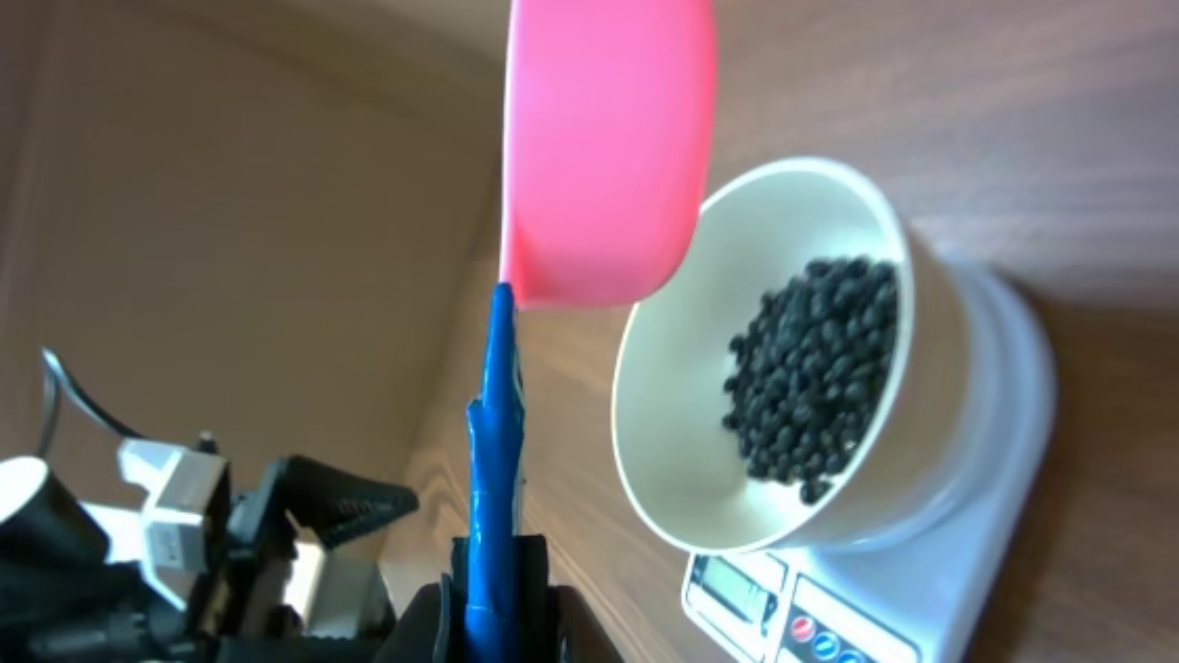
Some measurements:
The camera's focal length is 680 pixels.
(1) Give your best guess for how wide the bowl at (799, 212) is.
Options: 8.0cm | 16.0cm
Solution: 16.0cm
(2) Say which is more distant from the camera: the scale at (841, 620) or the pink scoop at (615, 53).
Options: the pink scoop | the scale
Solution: the scale
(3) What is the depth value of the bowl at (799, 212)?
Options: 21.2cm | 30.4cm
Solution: 30.4cm
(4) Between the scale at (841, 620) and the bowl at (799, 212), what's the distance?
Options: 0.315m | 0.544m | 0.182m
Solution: 0.182m
